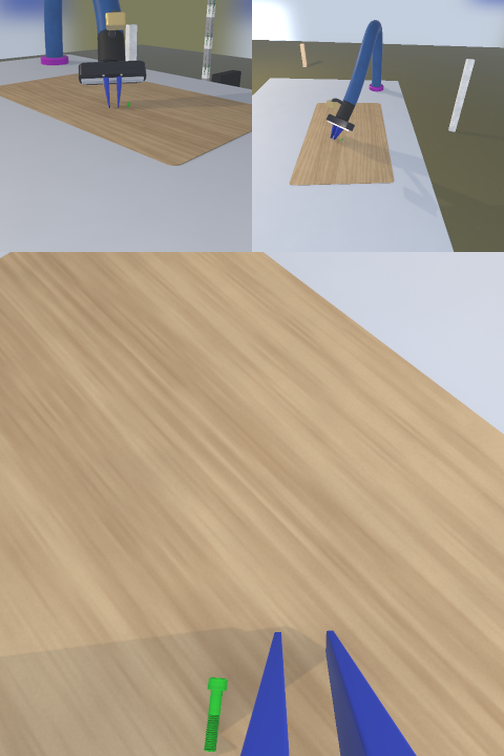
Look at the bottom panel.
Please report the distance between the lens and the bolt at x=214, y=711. 127 mm
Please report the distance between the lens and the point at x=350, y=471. 157 mm
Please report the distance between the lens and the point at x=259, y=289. 193 mm
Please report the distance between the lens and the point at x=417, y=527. 147 mm
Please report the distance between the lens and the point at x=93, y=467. 167 mm
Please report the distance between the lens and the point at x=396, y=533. 147 mm
